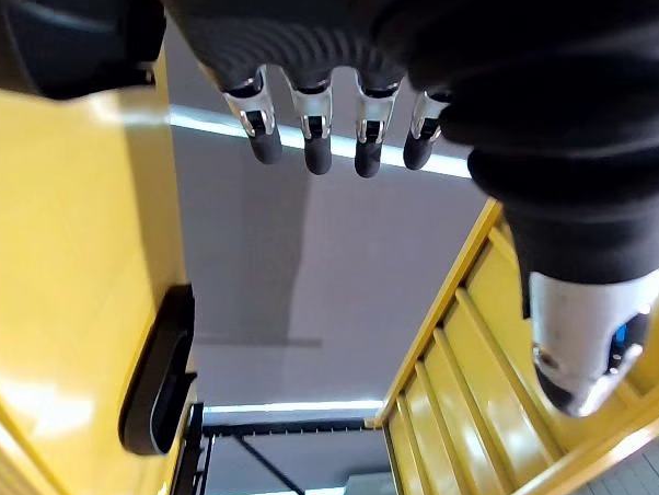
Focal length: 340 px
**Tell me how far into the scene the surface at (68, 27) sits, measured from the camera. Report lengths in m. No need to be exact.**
0.24m

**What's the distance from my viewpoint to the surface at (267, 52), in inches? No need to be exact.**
3in

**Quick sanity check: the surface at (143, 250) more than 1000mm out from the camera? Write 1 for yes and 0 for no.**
0

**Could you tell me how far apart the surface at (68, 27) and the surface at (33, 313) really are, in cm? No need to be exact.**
20cm

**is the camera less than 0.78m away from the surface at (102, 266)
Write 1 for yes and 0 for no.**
1

